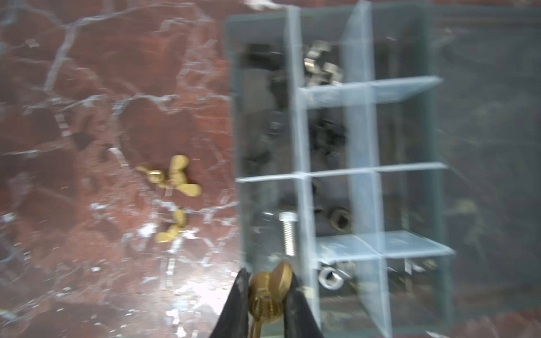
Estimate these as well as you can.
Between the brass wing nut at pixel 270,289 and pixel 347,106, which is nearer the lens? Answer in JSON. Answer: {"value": "brass wing nut at pixel 270,289"}
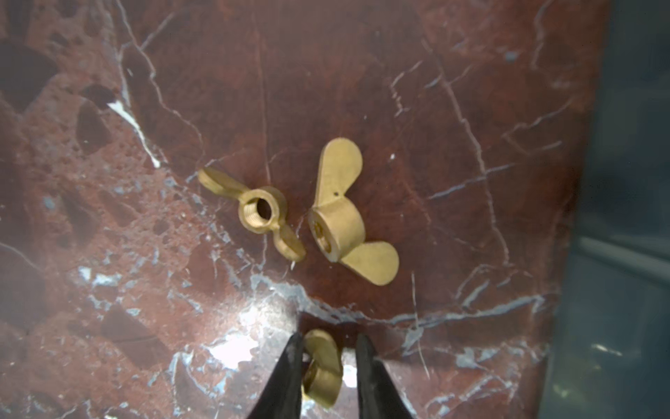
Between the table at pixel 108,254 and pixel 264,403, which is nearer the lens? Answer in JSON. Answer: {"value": "pixel 264,403"}
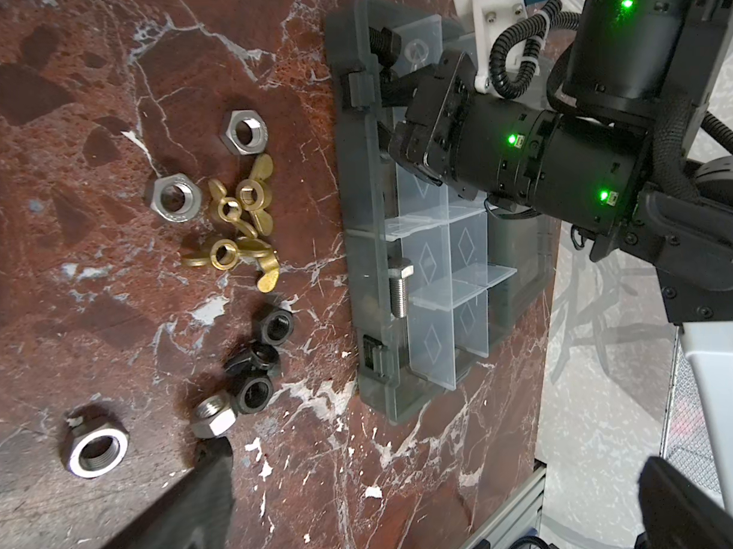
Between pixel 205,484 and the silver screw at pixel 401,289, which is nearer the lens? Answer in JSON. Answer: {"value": "pixel 205,484"}
